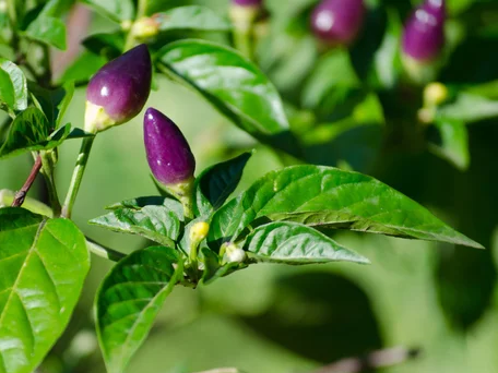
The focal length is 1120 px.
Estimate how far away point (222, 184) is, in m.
0.253
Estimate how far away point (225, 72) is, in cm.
28.9
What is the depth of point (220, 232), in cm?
24.2
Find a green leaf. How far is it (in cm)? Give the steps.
Pixel: (331, 205)
Opposite edges: (224, 205), (482, 247)
Apparent span = sqrt((482 - 224)^2 + (247 - 205)^2) = 261 px
Physical span ≈ 5.5 cm
Depth = focal length * physical span / apparent span = 1120 * 5.5 / 261 = 23.6 cm
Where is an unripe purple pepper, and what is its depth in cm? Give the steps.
Pixel: (118, 89)
Opposite edges: (89, 131), (146, 47)
Apparent span = sqrt((146 - 89)^2 + (131 - 47)^2) = 102 px
Physical span ≈ 2.2 cm
Depth = focal length * physical span / apparent span = 1120 * 2.2 / 102 = 24.2 cm
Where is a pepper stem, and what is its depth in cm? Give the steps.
Pixel: (76, 176)
Opposite edges: (64, 217), (90, 135)
Apparent span = sqrt((90 - 64)^2 + (217 - 135)^2) = 86 px
Physical span ≈ 1.8 cm
Depth = focal length * physical span / apparent span = 1120 * 1.8 / 86 = 23.4 cm
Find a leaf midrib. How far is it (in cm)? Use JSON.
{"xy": [2, 314], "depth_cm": 21.9}
